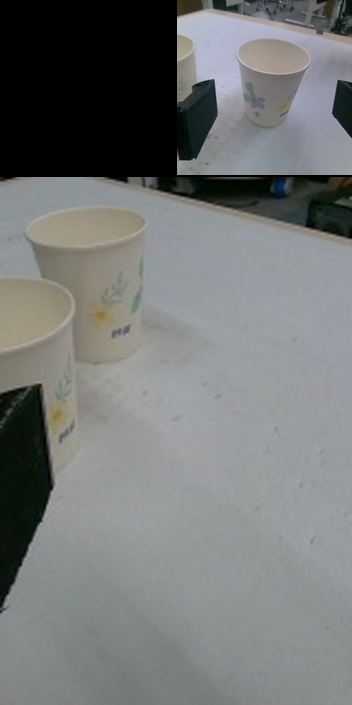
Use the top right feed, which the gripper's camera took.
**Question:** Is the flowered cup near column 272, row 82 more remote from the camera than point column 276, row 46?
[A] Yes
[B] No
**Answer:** B

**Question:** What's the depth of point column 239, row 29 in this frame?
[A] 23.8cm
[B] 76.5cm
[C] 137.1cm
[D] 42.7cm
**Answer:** D

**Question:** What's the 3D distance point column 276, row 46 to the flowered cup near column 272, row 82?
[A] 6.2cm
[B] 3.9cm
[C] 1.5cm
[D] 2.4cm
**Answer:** A

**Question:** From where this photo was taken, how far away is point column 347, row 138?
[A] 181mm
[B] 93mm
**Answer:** A

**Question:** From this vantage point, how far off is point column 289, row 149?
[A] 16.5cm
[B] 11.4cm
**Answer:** A

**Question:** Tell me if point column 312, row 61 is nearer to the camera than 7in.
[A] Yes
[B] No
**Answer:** B

